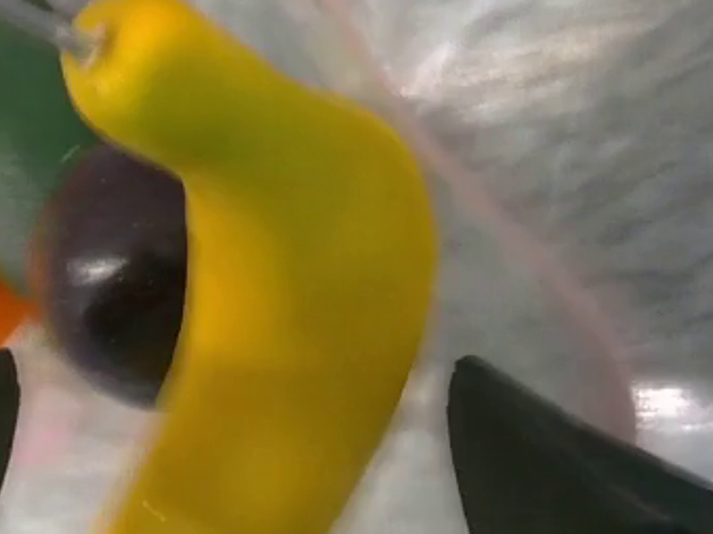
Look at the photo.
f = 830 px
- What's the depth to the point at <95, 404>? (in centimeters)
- 27.7 centimeters.
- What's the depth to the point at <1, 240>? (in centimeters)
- 20.1 centimeters.
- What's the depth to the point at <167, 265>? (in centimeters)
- 15.1 centimeters.
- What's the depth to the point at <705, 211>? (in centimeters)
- 17.7 centimeters.
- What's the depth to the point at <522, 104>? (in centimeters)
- 18.9 centimeters.
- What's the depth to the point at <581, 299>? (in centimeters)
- 19.2 centimeters.
